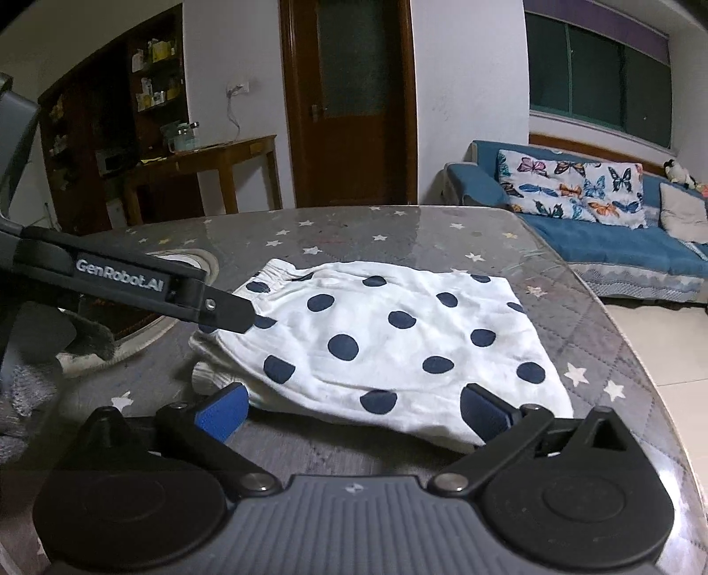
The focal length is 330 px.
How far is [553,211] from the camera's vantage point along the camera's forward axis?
154.7 centimetres

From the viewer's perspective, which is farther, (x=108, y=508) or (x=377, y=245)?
(x=377, y=245)

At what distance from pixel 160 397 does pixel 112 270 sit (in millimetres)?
167

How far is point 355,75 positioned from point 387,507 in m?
2.550

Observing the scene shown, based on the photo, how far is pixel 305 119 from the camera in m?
2.066

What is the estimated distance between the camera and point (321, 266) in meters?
0.294

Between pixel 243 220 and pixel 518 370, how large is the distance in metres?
0.547

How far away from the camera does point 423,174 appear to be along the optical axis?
6.756 feet

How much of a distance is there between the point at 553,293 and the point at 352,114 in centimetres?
228.2

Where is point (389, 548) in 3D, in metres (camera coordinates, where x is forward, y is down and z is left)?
(0.040, 0.036, -0.005)

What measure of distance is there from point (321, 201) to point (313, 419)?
7.994ft

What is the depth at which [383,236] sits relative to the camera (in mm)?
467

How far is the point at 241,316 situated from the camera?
0.521 ft

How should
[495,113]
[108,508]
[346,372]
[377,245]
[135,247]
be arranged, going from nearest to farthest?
[108,508] < [346,372] < [377,245] < [135,247] < [495,113]

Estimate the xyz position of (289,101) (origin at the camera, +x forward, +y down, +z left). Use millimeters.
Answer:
(1909, -1403, 440)

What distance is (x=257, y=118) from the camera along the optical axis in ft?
6.542

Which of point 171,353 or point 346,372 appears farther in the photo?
point 171,353

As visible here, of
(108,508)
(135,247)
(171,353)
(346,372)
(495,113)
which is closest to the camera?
(108,508)

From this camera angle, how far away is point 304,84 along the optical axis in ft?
6.235

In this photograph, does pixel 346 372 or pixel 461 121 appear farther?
pixel 461 121

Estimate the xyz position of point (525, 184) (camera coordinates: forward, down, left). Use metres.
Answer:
(1.650, -0.719, -1.010)

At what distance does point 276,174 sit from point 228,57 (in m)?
1.020

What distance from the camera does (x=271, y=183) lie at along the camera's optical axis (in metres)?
2.239
